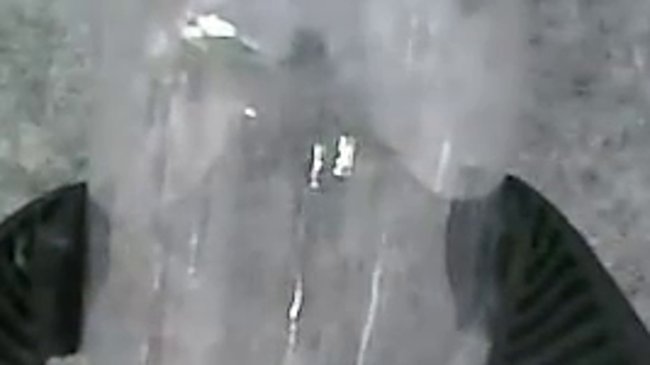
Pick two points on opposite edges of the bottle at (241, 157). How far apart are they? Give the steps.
True size ≈ 4.7 cm
Endpoints: (94, 145), (501, 180)
Size in the image = √((501 - 94)² + (180 - 145)²) = 409 px
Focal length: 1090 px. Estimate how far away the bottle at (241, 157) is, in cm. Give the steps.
Distance from the camera = focal length × true size / size in the image = 1090 × 4.7 / 409 = 12.5 cm
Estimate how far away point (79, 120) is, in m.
0.129
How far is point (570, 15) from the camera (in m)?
0.128
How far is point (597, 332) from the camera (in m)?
0.103
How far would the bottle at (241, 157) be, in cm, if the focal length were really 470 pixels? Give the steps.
Distance from the camera = focal length × true size / size in the image = 470 × 4.7 / 409 = 5.4 cm
